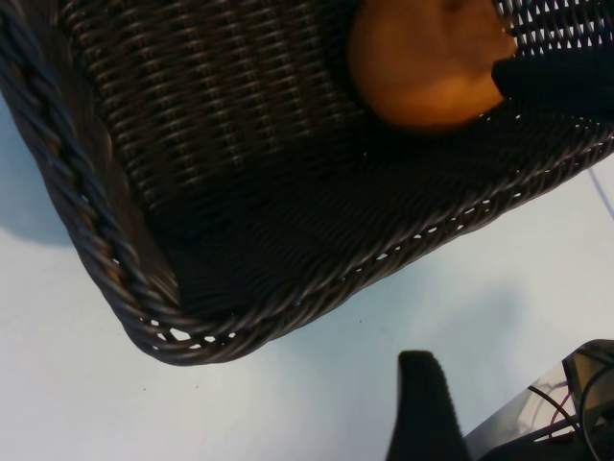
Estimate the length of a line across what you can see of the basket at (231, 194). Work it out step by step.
Physical span ≈ 18.1 cm
Edges: (45, 182), (561, 182)
Apparent span = 561 - 45 = 516 px
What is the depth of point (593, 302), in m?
0.359
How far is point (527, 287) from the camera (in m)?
0.320
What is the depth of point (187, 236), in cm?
20.3
